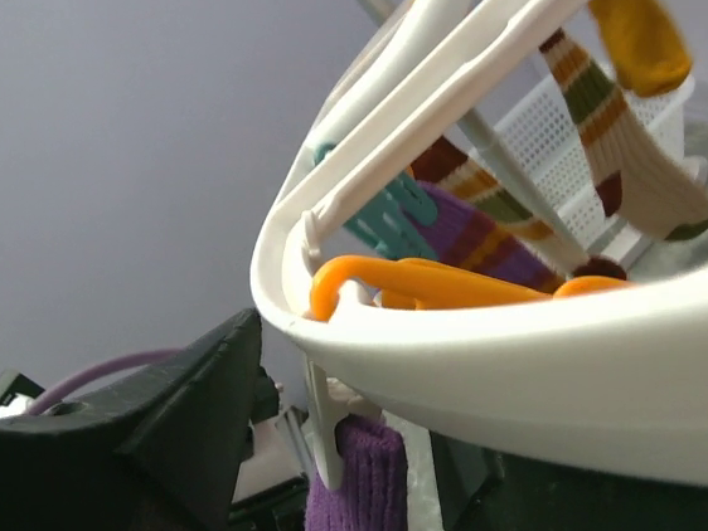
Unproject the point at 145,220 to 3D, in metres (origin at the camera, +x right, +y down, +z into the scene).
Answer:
(-0.296, -0.064, 0.700)

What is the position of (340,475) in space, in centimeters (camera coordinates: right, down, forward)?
(-0.3, 5.1, 12.1)

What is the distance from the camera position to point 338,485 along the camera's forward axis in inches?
4.78

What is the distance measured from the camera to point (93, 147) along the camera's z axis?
65.0cm

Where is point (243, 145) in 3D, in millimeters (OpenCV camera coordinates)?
(-159, -174, 713)

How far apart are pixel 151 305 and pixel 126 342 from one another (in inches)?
2.77

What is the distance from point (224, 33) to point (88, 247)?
34.8cm

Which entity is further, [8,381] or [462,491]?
[8,381]

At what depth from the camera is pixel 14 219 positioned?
2.115 feet

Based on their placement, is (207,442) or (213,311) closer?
(207,442)

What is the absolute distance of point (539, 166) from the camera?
2.578ft

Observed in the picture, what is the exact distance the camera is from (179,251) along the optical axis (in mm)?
729

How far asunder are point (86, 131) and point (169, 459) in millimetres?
683

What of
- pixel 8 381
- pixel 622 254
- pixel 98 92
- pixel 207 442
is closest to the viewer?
pixel 207 442

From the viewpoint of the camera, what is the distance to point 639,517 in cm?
3.7

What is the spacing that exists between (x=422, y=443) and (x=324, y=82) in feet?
1.707

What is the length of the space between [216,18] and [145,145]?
19.5 centimetres

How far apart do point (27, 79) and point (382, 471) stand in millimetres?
696

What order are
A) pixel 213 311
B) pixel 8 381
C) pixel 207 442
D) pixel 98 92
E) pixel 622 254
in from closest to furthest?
pixel 207 442, pixel 8 381, pixel 622 254, pixel 98 92, pixel 213 311

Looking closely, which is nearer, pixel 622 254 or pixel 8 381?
pixel 8 381

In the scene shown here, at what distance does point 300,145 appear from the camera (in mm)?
740

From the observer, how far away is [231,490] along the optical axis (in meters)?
0.109

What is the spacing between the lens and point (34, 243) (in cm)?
66.1
